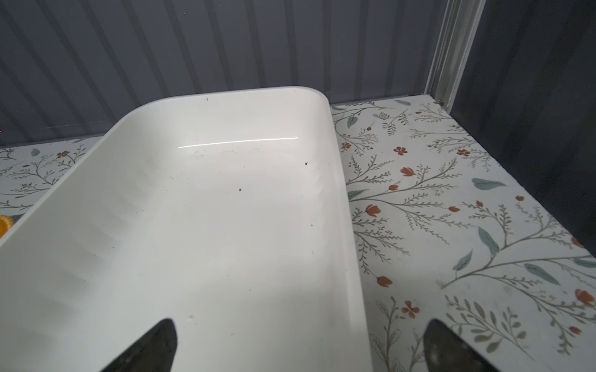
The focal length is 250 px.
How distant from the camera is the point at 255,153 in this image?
0.334 metres

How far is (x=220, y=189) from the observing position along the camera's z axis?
290 millimetres

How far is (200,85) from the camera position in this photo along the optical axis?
0.432m

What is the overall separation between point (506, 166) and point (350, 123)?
0.683 ft

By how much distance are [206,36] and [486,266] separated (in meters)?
0.444

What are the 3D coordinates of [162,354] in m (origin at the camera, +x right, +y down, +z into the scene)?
(-0.047, 0.055, 0.086)

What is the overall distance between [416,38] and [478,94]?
12.8cm

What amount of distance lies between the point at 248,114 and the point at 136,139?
0.440 ft

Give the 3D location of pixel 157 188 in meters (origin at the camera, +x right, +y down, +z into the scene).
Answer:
(-0.171, 0.003, 0.306)

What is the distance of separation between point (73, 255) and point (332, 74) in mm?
407

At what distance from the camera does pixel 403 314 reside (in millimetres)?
185

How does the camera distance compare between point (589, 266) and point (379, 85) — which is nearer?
point (589, 266)

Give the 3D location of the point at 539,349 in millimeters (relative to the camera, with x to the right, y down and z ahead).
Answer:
(161, 102, 161)

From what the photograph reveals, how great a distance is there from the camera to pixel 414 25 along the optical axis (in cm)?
39.0

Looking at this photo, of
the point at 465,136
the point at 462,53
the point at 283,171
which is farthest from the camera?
the point at 462,53

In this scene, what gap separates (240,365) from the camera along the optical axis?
16.8 centimetres

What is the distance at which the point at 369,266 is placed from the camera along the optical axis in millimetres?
215

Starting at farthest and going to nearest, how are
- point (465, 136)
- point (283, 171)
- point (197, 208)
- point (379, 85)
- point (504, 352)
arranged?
point (379, 85)
point (465, 136)
point (283, 171)
point (197, 208)
point (504, 352)

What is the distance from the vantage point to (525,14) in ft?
0.947

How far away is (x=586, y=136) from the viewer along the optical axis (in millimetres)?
236

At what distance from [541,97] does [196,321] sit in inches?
16.18

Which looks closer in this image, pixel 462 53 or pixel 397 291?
pixel 397 291

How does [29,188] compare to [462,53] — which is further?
[462,53]
